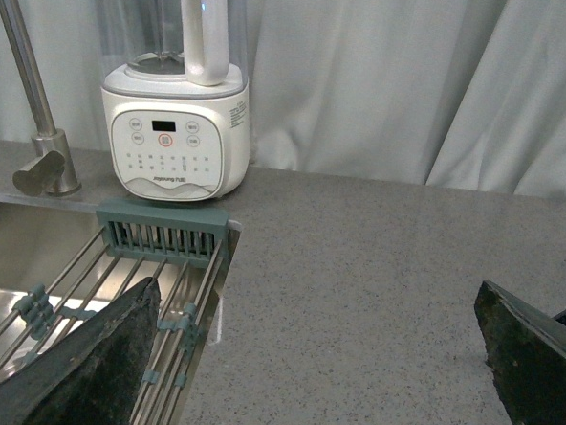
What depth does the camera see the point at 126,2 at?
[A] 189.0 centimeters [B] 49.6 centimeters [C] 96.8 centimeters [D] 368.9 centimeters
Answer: B
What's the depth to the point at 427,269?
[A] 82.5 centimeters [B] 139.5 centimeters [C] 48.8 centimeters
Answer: C
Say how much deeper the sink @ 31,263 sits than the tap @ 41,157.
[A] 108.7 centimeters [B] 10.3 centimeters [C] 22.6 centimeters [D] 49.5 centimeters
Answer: B
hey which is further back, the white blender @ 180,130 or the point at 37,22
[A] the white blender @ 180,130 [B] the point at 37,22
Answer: B
